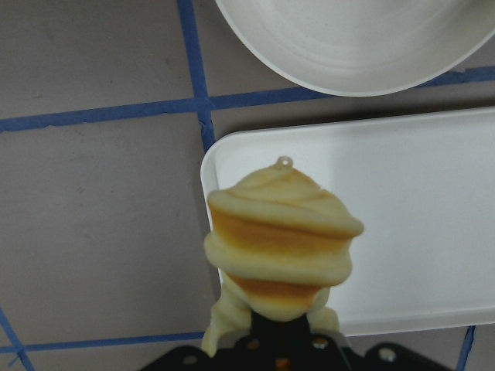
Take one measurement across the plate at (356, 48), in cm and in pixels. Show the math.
Real span ≈ 15.0 cm
Edge pixels: (248, 48), (477, 48)
Span in pixels = 477 − 248 = 229 px
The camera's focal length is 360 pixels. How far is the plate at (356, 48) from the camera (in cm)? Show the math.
Distance from the camera = focal length × real span ÷ span in pixels = 360 × 15.0 ÷ 229 = 23.6 cm
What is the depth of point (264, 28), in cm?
23.5
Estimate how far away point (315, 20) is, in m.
0.24
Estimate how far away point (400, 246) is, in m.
0.33
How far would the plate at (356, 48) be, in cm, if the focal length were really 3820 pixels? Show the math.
Distance from the camera = focal length × real span ÷ span in pixels = 3820 × 15.0 ÷ 229 = 250.2 cm
